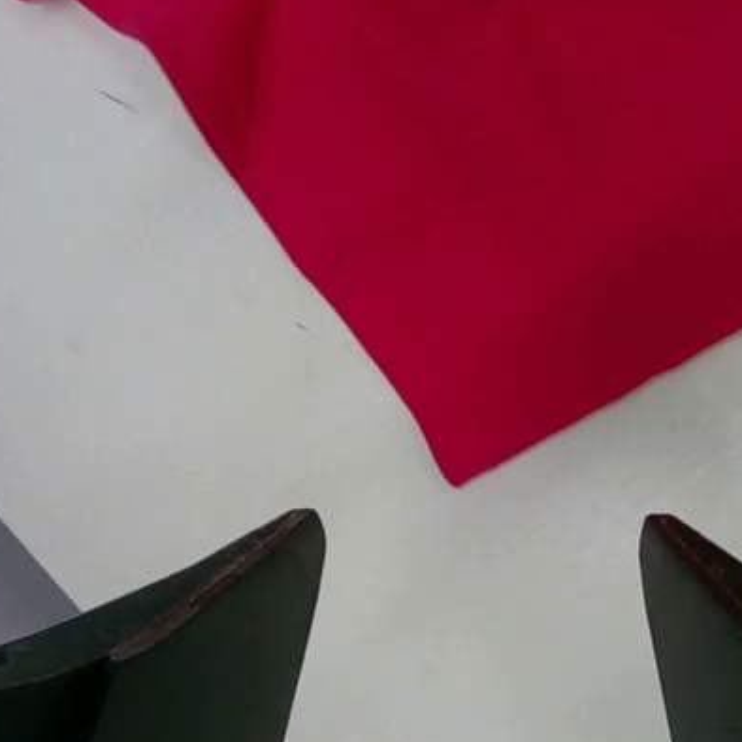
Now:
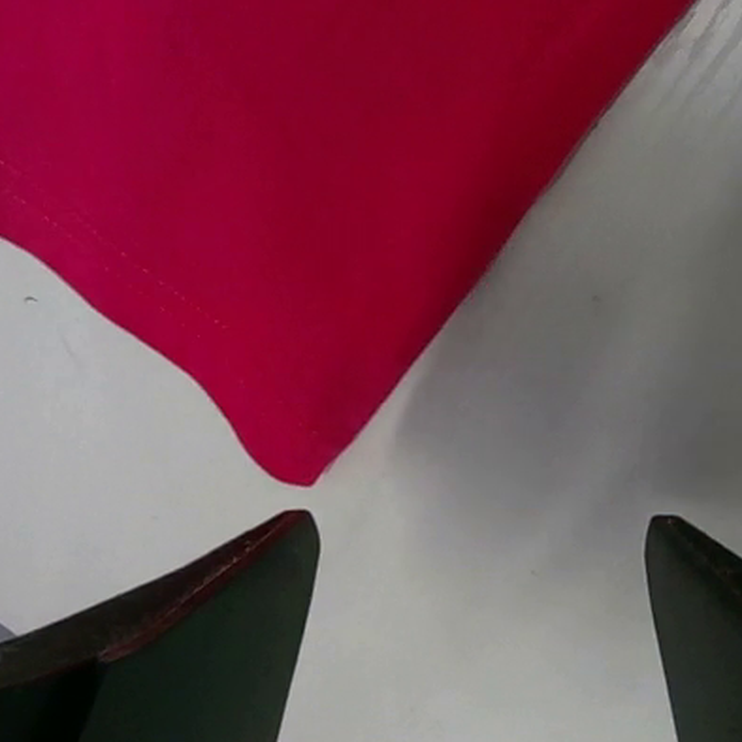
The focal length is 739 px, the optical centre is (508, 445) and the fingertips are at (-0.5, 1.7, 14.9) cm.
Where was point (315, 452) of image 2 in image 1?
[474, 465]
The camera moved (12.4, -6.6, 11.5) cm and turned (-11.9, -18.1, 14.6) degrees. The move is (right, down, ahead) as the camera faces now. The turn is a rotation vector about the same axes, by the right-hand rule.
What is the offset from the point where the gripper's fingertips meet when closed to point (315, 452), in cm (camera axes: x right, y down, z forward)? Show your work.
Match in image 1: (474, 465)
Lens distortion: small
Without the rotation = (474, 465) rotated by (11.9, 18.1, -14.6) degrees = (698, 286)
Disparity in x = 698 − 315 = 383 px
Pixels from centre = 698 − 508 = 190 px
Depth = (focal length × move right − pixels from centre × move ahead) / disparity = (739 × 12.4 − 190 × 11.5) / 383 = (9163.6 − 2185) / 383 = 6978.6 / 383 = 18.2 cm
Right of the camera = (x − centre x) × depth / focal length = (315 − 508) × 18.2 / 739 = -4.8 cm
Down from the camera = (y − centre y) × depth / focal length = (452 − 445) × 18.2 / 739 = 0.2 cm
Offset = (right, down, depth) − fingertips = (-4.8, 0.2, 18.2) − (-0.5, 1.7, 14.9) = (-4.3, -1.5, 3.3) cm
Is that point where the fingertips would close? no
